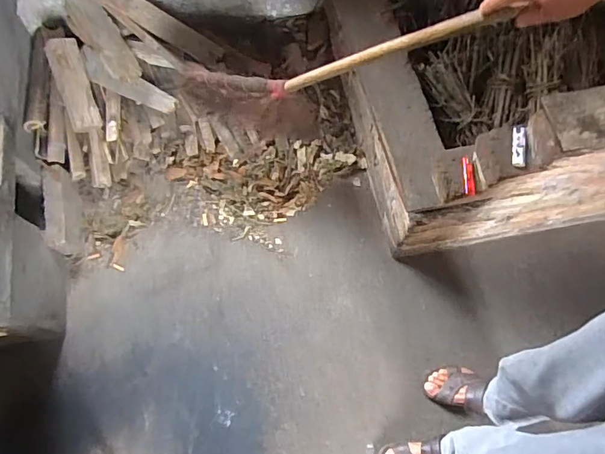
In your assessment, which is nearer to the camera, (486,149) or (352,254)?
(486,149)

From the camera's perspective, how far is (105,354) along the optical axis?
1.269 m

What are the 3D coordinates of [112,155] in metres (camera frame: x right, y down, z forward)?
(-0.563, -0.213, 1.385)

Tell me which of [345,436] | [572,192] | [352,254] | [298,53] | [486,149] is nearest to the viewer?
[486,149]

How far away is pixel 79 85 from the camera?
1345 mm

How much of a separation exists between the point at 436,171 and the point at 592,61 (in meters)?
0.676

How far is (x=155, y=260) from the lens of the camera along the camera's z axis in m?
1.381

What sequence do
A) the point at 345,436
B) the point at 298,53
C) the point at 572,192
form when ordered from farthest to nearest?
the point at 298,53 → the point at 345,436 → the point at 572,192

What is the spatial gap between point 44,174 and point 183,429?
79.2 cm

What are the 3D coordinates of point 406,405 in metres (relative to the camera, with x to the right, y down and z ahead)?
(0.277, 0.474, 1.242)

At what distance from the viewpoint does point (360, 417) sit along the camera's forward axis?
4.044ft

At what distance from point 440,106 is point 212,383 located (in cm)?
96.3

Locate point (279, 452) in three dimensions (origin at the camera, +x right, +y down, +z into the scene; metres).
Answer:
(-0.061, 0.581, 1.205)

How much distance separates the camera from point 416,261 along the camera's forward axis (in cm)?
133.7

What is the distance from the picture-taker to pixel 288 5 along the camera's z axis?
156.6 cm

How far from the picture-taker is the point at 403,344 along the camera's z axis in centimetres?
129.7

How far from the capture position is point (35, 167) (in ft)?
4.304

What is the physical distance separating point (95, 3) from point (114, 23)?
0.074 meters

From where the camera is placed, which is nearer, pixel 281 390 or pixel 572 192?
pixel 572 192

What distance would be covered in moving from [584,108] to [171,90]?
3.374 feet

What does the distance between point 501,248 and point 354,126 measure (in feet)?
1.878

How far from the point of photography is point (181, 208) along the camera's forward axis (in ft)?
4.601
